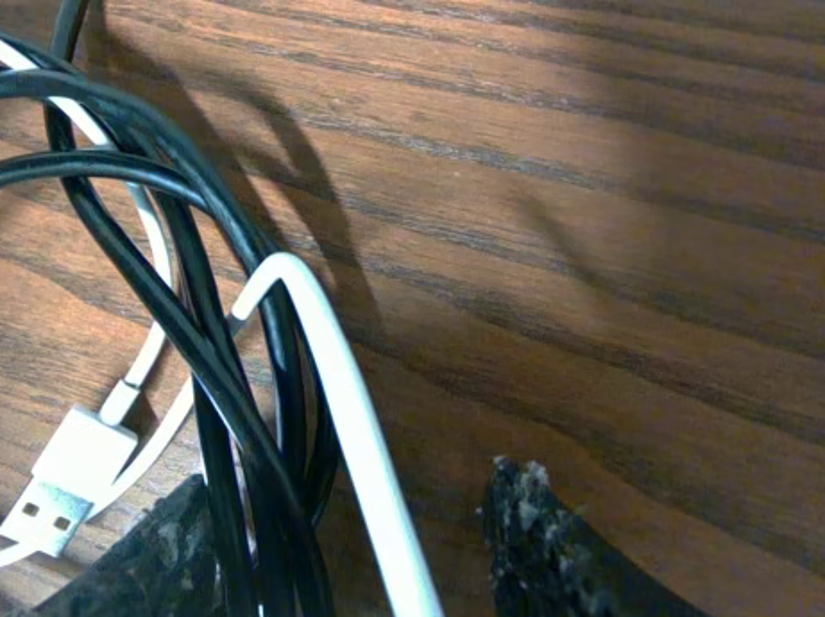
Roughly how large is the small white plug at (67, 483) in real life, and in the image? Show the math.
Physical size ≈ 2.9 cm
Edge pixels: (31, 544), (105, 422)
Apparent size = √((105 - 31)² + (544 - 422)²) = 143 px
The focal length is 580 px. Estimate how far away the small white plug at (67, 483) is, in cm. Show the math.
Depth = focal length × physical size / apparent size = 580 × 2.9 / 143 = 11.8 cm
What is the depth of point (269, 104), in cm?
11.4
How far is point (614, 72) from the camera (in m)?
0.10
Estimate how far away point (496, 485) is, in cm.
8.7
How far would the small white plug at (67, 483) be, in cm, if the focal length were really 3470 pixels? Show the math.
Depth = focal length × physical size / apparent size = 3470 × 2.9 / 143 = 70.4 cm
